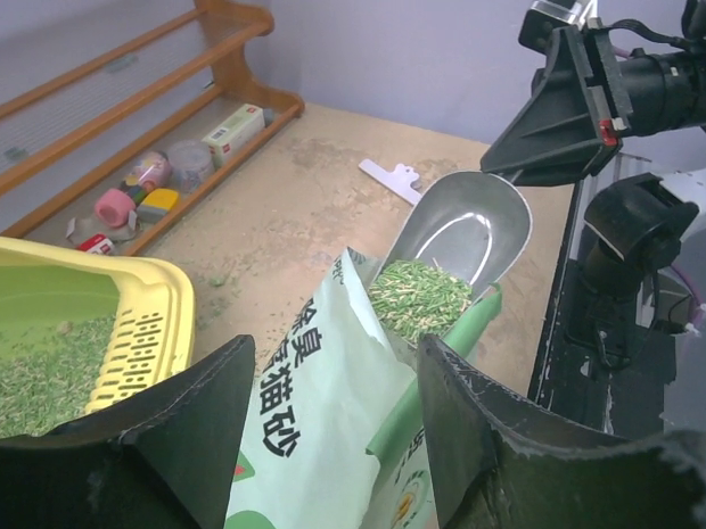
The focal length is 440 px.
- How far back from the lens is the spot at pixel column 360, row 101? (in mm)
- about 831 millimeters
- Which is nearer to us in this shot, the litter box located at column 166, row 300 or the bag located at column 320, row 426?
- the bag
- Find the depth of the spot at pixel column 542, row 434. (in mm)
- about 68 millimeters
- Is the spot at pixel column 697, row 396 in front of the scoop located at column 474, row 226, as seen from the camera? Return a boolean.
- false
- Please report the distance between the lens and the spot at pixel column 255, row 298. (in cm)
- about 53.3 centimeters
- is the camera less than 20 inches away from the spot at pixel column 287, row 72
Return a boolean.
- false
